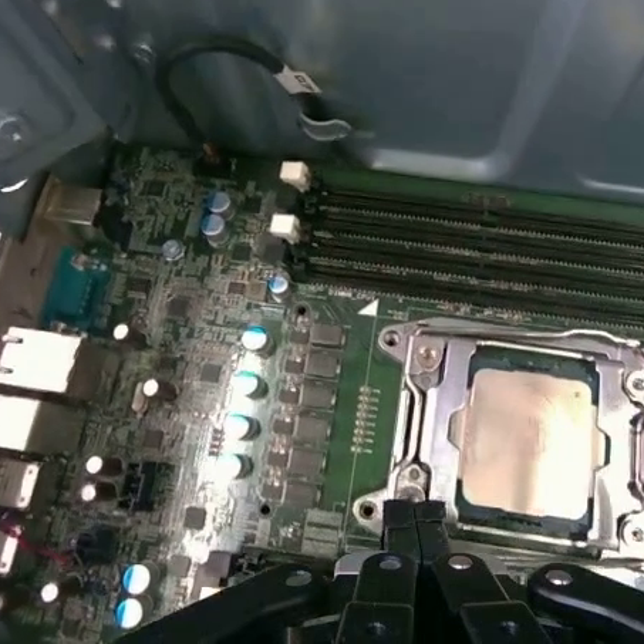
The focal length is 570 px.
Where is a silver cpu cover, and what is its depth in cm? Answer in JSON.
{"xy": [526, 427], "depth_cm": 17.7}
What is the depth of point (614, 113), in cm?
16.4
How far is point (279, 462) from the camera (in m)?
0.180
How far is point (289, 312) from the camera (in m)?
0.195
